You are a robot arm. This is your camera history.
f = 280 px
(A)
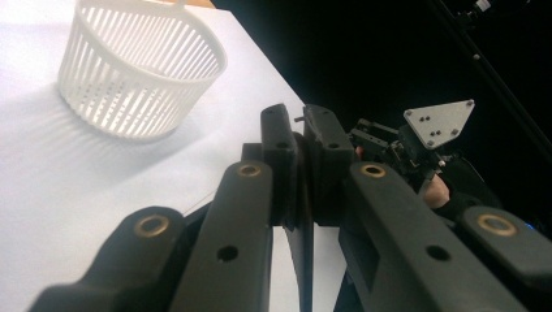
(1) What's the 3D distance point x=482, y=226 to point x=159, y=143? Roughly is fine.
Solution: 0.29 m.
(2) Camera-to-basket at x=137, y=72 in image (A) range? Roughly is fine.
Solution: 0.21 m.
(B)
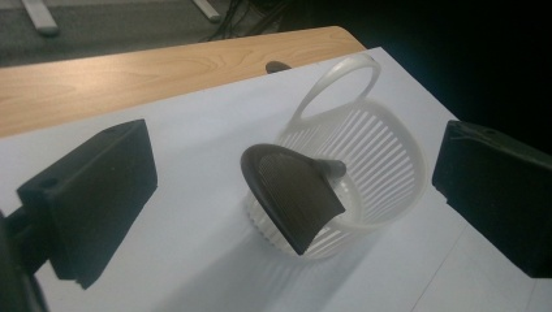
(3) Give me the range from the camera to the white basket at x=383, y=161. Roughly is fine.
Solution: 0.26 m.
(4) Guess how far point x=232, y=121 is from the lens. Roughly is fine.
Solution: 0.31 m.
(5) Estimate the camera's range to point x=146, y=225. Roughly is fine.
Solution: 0.21 m.
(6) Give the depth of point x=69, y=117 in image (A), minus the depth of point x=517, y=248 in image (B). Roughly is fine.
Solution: 0.18 m.
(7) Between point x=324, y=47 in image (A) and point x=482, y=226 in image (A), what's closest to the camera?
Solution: Point x=482, y=226 in image (A).
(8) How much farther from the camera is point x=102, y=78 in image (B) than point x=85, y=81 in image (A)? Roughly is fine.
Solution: 0.08 m.
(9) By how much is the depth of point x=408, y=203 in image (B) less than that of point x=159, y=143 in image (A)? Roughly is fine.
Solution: 0.10 m.
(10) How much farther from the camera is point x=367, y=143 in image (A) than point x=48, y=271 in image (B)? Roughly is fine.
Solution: 0.18 m.
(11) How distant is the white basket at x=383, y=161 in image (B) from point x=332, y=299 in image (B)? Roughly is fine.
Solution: 0.13 m.
